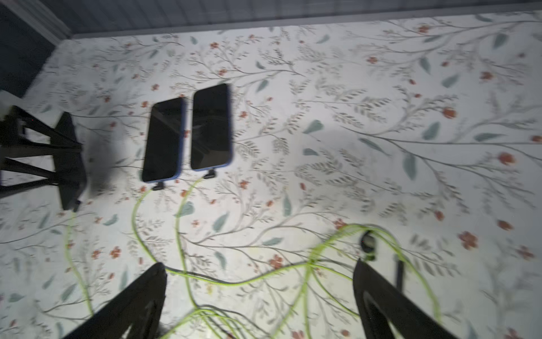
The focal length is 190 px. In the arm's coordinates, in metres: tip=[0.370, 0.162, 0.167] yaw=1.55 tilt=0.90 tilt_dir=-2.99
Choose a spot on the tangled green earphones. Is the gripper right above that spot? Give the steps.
Tangled green earphones: pixel (310, 261)
Spot straight below the gripper: (289, 265)
Offset right in the image: about 0.025 m
Offset up in the image: about 0.005 m
Image right, in the arm's axes = (cos(yaw), sin(yaw)) = (cos(1.55), sin(1.55)) = (0.021, 1.000)
Image up, in the arm's axes = (-sin(yaw), cos(yaw)) = (-1.000, 0.021)
Move = offset right * image right + offset up * image up = 0.025 * (0.021, 1.000) + 0.005 * (-1.000, 0.021) = (-0.004, 0.025) m
Target = tip + move = (0.370, 0.162) + (-0.004, 0.025) = (0.366, 0.187) m
Distance to move = sqrt((-0.004)^2 + 0.025^2) = 0.025 m
Lined up (within 0.02 m)? 0.025 >= 0.02, so no
